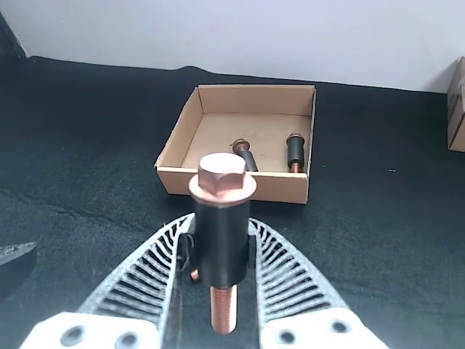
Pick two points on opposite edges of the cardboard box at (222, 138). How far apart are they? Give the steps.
Real span ≈ 16.9 cm
Endpoints: (171, 134), (311, 145)
Span in the image = √((311 − 171)² + (145 − 134)²) = 140 px
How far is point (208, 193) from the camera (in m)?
0.112
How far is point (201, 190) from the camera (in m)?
0.114
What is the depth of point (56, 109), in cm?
54.4
